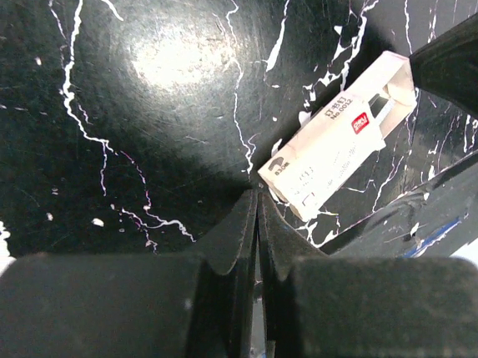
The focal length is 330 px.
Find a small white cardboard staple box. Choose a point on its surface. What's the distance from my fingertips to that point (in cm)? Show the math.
Where the fingertips would meet: pixel (256, 200), depth ≈ 14.9 cm
Small white cardboard staple box: pixel (339, 137), depth ≈ 14.0 cm
Ahead = object depth - fingertip depth = 14.0 - 14.9 = -0.9 cm
Right of the fingertips ≈ 3.6 cm
Down from the fingertips ≈ -2.8 cm
Straight-line distance = √(ahead² + right² + down²) = √((-0.9)² + 3.6² + (-2.8)²) = 4.6 cm
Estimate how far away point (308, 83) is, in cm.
14.1
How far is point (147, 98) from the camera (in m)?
0.107
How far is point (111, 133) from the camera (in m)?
0.105
